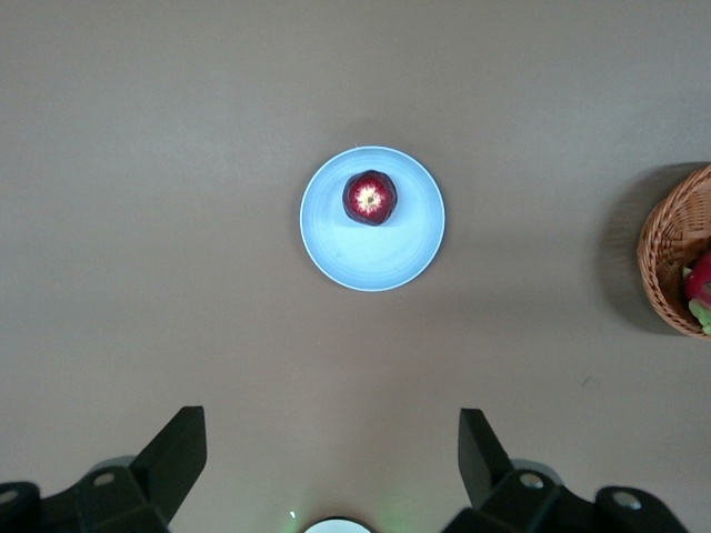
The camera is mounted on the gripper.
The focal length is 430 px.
**Question:** What's the minimum gripper opening that fits around the blue plate at <371, 250>? Reply in plain English.
**Answer:** Width-wise, the blue plate at <371, 250> comes in at 201 mm.

**Question:** Depth of the apple at <370, 199> from the viewer? Reply in plain English.
**Answer:** The camera's distance to the apple at <370, 199> comes out to 527 mm.

